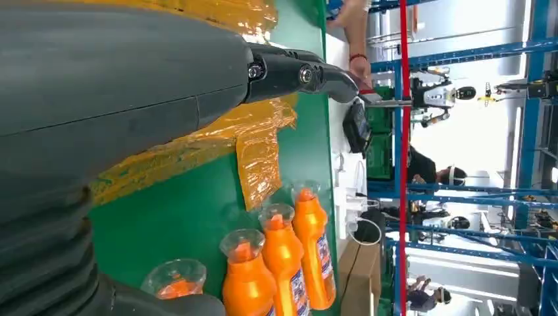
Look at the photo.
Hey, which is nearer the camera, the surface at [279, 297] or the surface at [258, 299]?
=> the surface at [258, 299]
